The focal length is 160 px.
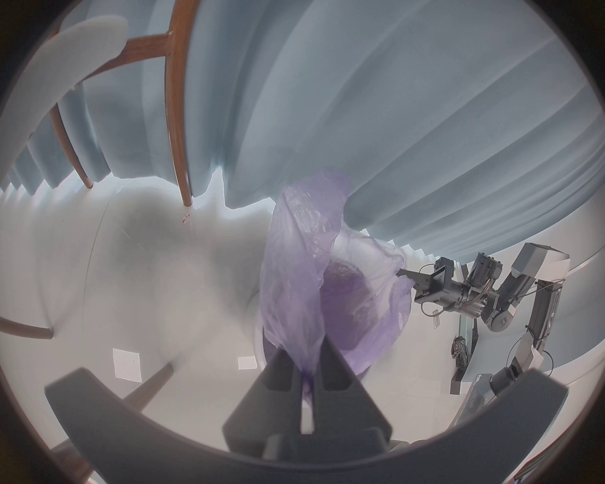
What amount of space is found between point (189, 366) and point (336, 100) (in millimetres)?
631

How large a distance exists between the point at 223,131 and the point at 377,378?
0.948 m

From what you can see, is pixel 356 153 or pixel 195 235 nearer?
pixel 356 153

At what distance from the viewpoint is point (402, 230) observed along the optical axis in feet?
1.824

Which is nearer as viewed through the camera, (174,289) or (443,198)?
(174,289)

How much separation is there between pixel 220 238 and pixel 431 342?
1.221m

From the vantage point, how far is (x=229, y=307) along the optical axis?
1.203 feet

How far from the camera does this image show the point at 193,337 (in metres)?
0.300

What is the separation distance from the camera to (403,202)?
378 mm

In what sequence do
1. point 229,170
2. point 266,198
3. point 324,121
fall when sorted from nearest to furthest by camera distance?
point 324,121 < point 229,170 < point 266,198

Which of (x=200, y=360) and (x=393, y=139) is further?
(x=200, y=360)

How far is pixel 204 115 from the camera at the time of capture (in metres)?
0.207

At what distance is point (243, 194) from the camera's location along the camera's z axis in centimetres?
38.7

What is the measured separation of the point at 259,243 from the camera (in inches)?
18.31

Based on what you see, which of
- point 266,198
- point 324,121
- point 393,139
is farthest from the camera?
point 266,198

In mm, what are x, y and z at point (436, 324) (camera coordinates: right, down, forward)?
(863, 533, 801)

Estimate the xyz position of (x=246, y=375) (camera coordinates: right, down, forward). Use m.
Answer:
(-0.139, 0.328, 0.319)

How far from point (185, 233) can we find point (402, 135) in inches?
20.33

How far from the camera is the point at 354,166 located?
0.956 feet

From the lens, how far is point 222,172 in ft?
1.429

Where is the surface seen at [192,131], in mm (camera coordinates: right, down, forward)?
(-195, -195, 215)

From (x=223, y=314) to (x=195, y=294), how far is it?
84mm

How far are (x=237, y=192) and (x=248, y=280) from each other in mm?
226
